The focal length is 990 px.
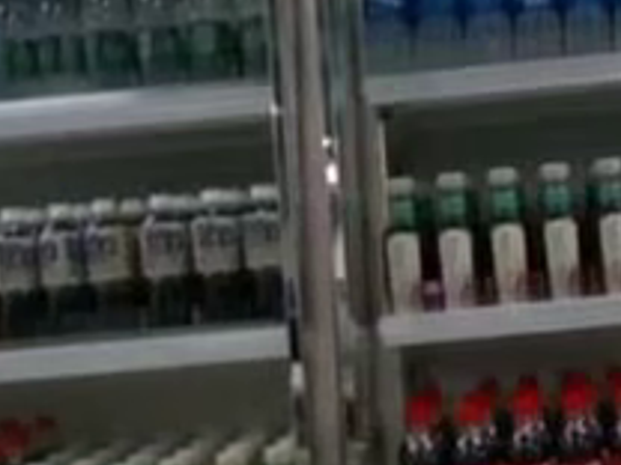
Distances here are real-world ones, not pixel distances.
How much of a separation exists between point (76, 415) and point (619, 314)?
0.93 metres

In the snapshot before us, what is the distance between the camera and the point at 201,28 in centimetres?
147.1

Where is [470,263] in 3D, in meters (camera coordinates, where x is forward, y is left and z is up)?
(1.339, -0.218, -0.042)

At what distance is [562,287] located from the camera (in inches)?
51.48

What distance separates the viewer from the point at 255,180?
170.2 centimetres

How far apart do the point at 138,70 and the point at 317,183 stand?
1.336 feet

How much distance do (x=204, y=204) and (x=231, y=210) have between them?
39 millimetres

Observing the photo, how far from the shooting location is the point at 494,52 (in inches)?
55.90

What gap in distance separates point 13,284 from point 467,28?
72.1 centimetres

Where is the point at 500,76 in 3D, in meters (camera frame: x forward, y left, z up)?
(1.378, -0.266, 0.221)

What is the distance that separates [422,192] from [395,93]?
0.464ft

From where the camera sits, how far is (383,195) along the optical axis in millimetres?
1407

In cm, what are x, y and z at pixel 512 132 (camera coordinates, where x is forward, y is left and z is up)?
(160.0, -32.9, 16.4)

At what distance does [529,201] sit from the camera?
1344 millimetres

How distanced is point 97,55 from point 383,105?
41.4cm

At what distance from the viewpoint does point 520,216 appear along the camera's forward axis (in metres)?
1.34

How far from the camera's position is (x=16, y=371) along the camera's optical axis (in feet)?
4.66

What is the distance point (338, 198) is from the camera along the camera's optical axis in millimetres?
1273
